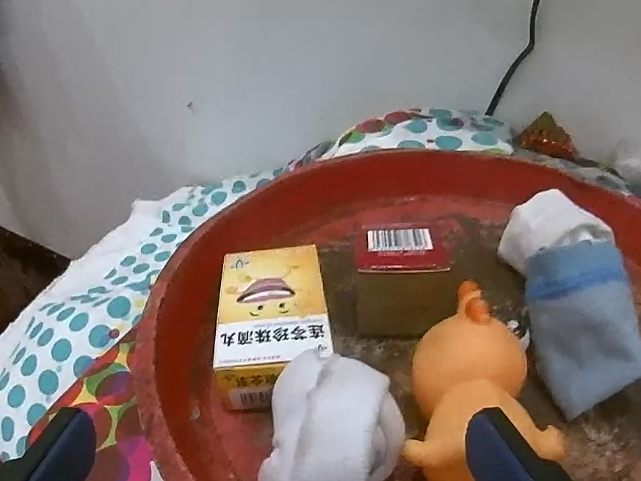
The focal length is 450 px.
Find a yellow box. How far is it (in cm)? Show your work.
Position in the image: (272, 322)
Opposite edges: (214, 335), (329, 322)
Size in pixels = sqrt((329 - 214)**2 + (335 - 322)**2) = 116 px
Physical size ~ 5.1 cm
Depth = focal length * physical size / size in pixels = 450 * 5.1 / 116 = 19.8 cm
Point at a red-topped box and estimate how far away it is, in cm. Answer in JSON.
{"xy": [397, 277], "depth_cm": 20.2}
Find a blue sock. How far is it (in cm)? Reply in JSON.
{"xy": [580, 336], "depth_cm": 16.2}
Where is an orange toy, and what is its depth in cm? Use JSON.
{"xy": [468, 390], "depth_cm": 14.4}
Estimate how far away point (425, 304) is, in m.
0.21
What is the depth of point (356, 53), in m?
0.47
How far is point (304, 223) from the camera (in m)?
0.32
